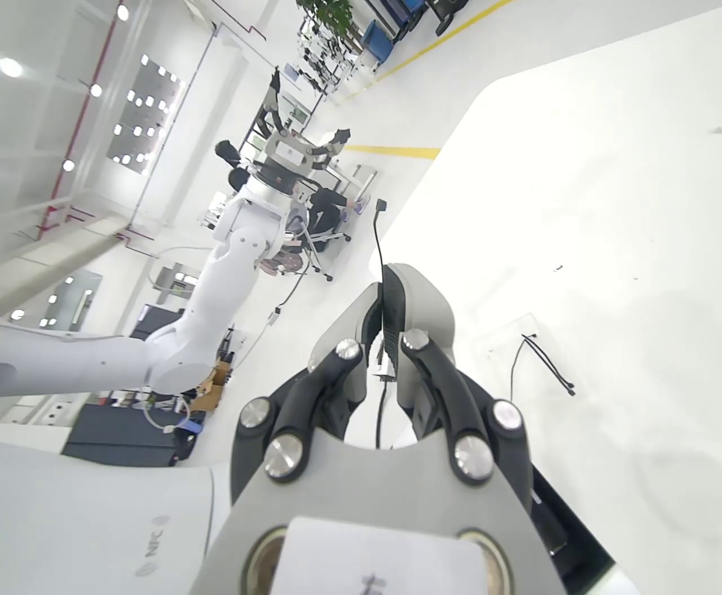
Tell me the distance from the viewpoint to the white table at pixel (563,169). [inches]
About 15.7 inches.

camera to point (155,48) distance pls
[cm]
About 521.2 centimeters.

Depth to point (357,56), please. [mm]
About 4788 millimeters.

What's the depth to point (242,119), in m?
About 6.030 meters.

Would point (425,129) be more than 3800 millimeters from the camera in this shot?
No.

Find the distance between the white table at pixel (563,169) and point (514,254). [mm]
About 154 millimeters.

